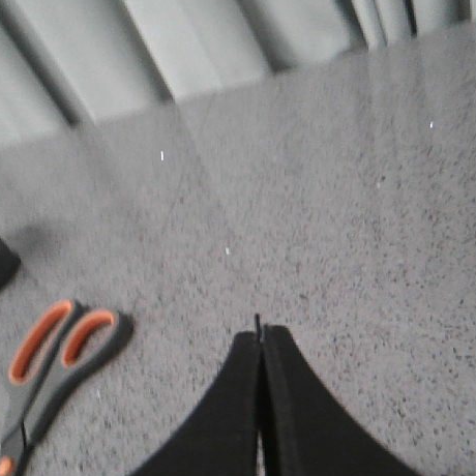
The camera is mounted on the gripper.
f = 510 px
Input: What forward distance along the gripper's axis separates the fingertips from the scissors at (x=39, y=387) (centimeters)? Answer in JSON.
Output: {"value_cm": 15.9}
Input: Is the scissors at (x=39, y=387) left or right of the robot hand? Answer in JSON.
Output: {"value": "left"}
